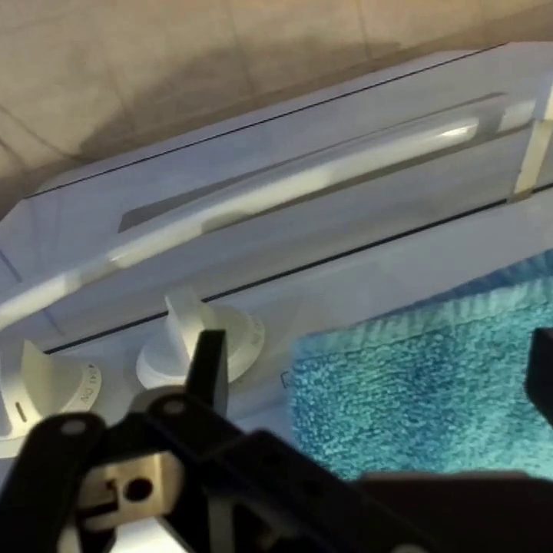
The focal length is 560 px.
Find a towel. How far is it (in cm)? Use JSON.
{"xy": [412, 404], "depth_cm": 18.6}
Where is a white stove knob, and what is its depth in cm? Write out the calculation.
Pixel: (46, 385)
Edge pixels: (13, 455), (56, 357)
Span in the image = √((56 - 13)² + (455 - 357)²) = 107 px
True span ≈ 4.6 cm
Distance from the camera = focal length · true span / span in the image = 560 · 4.6 / 107 = 24.1 cm
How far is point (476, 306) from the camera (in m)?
0.191
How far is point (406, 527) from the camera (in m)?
0.075
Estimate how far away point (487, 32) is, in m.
1.066
